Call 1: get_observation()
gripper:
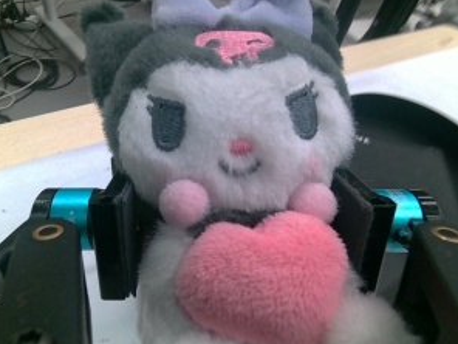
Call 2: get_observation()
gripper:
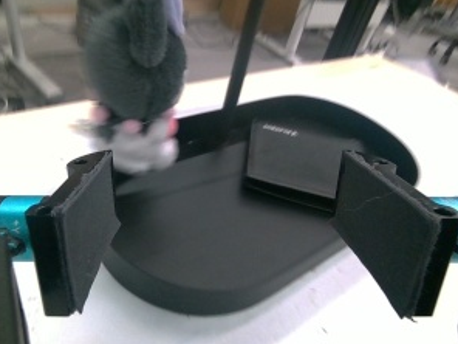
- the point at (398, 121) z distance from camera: 441 mm.
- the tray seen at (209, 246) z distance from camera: 231 mm.
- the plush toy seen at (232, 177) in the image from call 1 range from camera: 84 mm.
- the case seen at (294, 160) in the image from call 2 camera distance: 302 mm.
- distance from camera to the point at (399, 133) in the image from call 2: 417 mm.
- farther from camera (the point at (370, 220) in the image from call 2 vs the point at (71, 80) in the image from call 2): The point at (71, 80) in the image from call 2.
